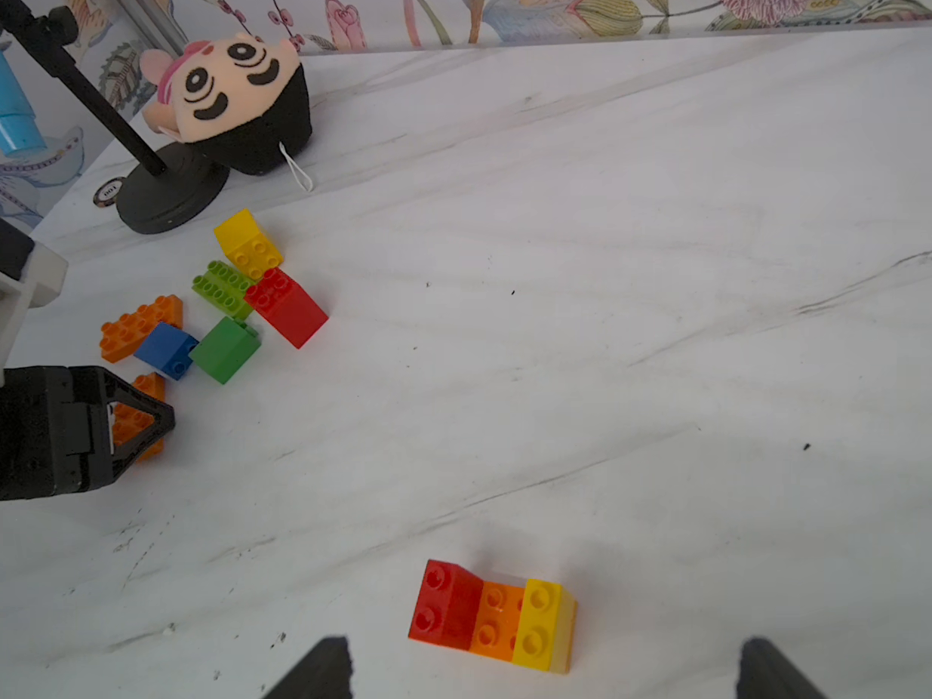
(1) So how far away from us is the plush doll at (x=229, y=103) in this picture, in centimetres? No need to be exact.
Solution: Approximately 42 centimetres.
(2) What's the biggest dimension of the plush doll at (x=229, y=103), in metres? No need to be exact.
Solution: close to 0.14 metres
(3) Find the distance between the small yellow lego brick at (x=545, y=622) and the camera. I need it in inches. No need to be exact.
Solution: Depth: 8 inches.
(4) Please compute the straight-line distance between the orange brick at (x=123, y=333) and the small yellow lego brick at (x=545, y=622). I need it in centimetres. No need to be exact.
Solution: 41 centimetres
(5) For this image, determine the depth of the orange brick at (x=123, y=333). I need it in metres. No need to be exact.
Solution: 0.40 metres.
